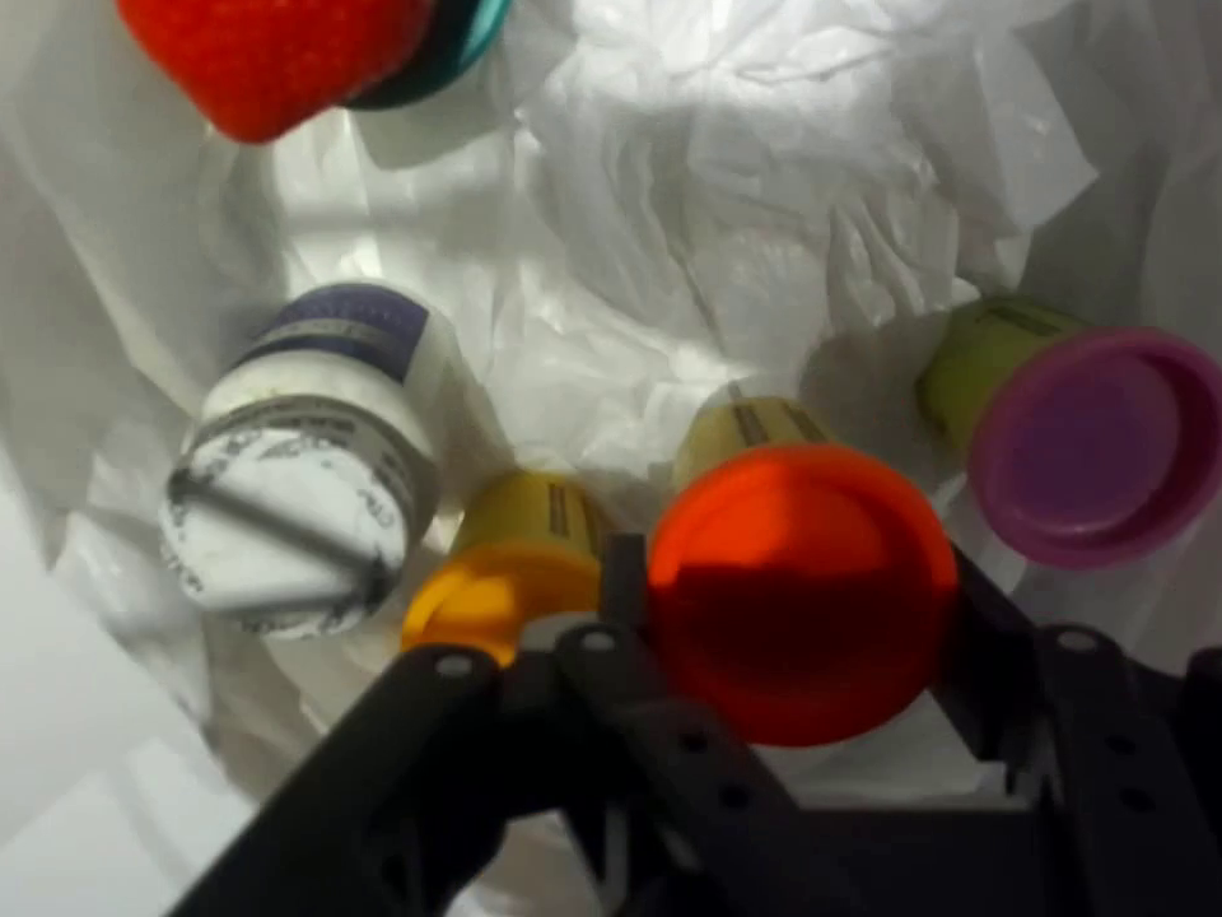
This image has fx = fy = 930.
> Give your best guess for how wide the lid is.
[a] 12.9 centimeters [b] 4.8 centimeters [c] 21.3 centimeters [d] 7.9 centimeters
b
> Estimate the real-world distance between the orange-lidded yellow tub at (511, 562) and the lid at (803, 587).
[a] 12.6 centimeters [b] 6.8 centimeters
b
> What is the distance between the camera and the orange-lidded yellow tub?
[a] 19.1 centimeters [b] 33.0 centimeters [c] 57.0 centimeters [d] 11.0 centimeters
a
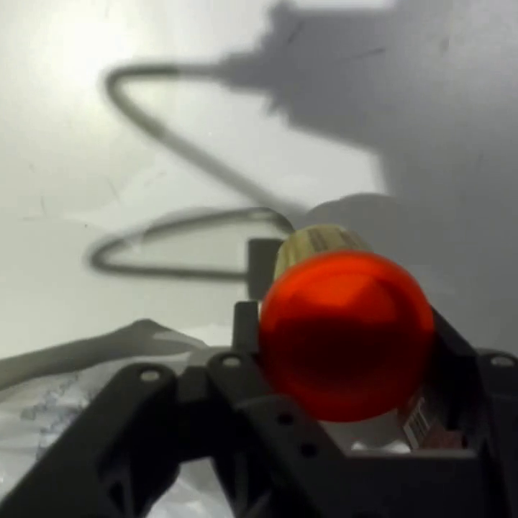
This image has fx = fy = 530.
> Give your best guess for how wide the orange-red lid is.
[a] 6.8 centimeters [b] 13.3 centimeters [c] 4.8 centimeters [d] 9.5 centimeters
c
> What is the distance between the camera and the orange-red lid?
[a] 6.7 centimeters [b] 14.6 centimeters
b
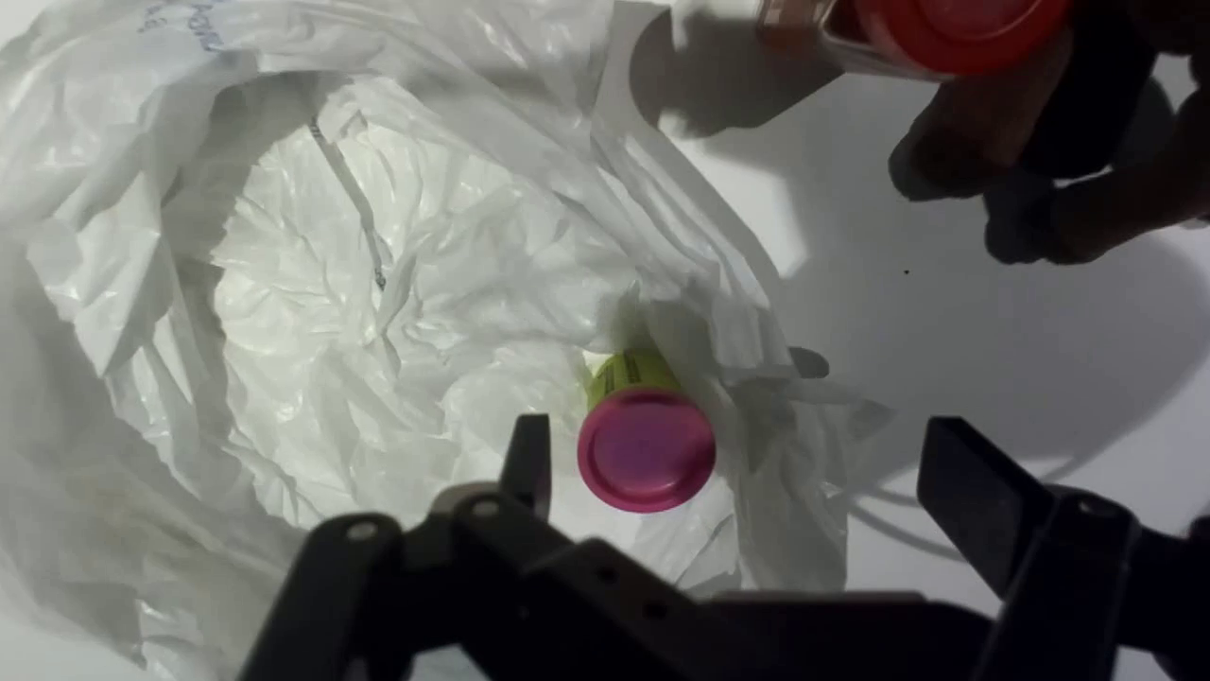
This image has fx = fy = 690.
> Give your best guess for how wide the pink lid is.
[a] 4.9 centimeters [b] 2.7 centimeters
a
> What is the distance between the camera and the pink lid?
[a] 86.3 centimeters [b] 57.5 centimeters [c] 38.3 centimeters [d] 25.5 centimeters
d
